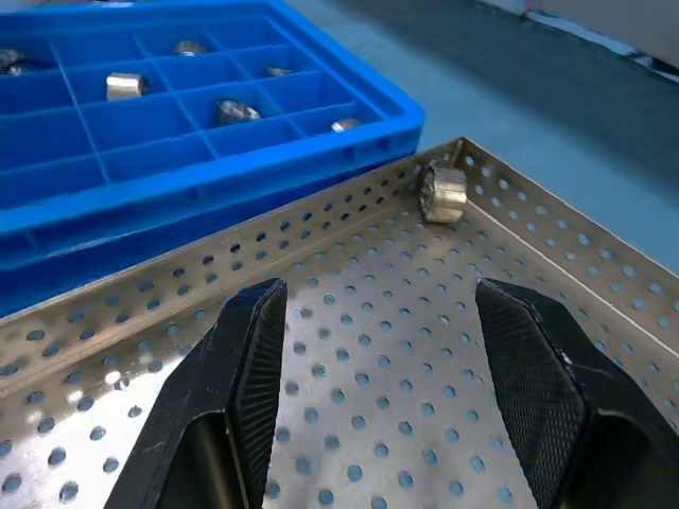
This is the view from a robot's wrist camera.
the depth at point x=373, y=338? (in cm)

Point x=373, y=338 is at a depth of 20.1 centimeters.

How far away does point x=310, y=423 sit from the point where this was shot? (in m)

Measured from the camera, point x=310, y=423 is 0.171 meters away.

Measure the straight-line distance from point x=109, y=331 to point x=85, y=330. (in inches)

Going straight from point x=109, y=331 to point x=85, y=330 covers 0.4 inches.

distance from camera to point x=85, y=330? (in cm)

Relative to the camera, point x=85, y=330 sits at a depth of 17.5 centimeters.

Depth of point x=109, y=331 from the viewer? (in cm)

The camera is separated from point x=109, y=331 by 18.3 centimeters.

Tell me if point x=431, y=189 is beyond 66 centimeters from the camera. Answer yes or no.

No

